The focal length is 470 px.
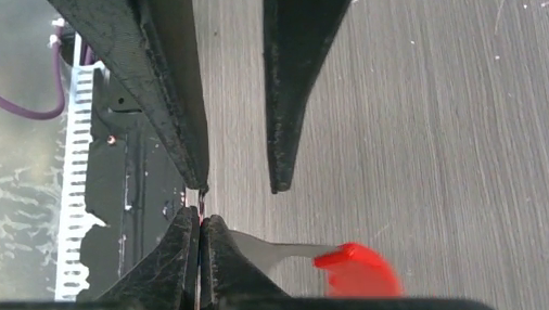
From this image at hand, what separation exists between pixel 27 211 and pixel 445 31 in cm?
44.0

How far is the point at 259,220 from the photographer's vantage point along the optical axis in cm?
42.9

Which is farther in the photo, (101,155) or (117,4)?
(101,155)

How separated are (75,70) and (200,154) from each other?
16.12 inches

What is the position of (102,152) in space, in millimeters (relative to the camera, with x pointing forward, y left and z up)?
(453, 173, 3)

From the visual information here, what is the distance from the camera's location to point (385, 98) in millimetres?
448

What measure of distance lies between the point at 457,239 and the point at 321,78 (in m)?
0.184

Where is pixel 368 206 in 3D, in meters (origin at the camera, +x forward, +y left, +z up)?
(0.424, -0.080, -0.045)

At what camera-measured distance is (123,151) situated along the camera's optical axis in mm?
452

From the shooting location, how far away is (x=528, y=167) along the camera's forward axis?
0.423 metres

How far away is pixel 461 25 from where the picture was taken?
460mm

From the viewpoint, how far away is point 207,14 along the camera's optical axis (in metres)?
0.487

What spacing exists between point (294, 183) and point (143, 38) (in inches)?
13.63

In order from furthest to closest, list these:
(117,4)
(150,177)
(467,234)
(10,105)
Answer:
(10,105)
(150,177)
(467,234)
(117,4)

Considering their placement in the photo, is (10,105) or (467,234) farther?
(10,105)

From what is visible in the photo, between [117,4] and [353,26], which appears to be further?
[353,26]

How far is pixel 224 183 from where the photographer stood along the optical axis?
44.0 cm

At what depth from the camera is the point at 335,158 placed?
43.8 cm

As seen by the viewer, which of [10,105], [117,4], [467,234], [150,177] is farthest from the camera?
[10,105]

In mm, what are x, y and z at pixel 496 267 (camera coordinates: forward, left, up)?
(404, -178, -92)

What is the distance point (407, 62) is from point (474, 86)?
61 millimetres

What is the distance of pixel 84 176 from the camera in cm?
45.0

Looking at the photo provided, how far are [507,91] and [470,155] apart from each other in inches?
2.64
